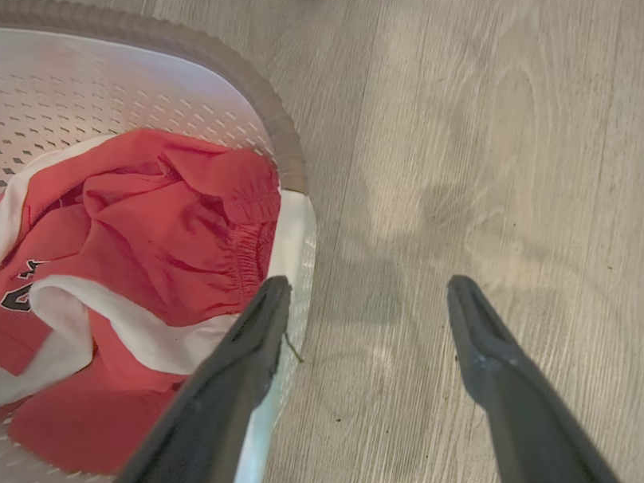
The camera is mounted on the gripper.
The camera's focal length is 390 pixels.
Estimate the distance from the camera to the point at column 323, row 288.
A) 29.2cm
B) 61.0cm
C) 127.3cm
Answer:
A)
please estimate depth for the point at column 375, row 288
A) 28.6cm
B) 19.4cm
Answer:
A)
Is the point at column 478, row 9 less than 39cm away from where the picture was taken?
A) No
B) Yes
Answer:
B)
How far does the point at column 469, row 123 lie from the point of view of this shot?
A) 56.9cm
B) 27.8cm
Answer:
B)
